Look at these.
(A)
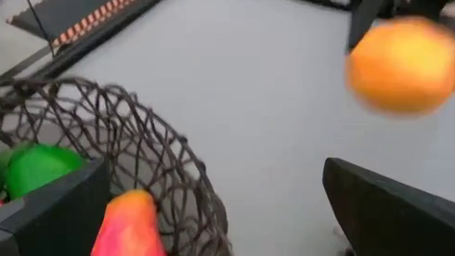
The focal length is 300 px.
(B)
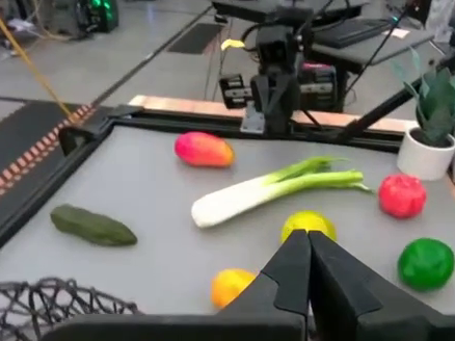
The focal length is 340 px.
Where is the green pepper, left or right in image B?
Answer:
Right
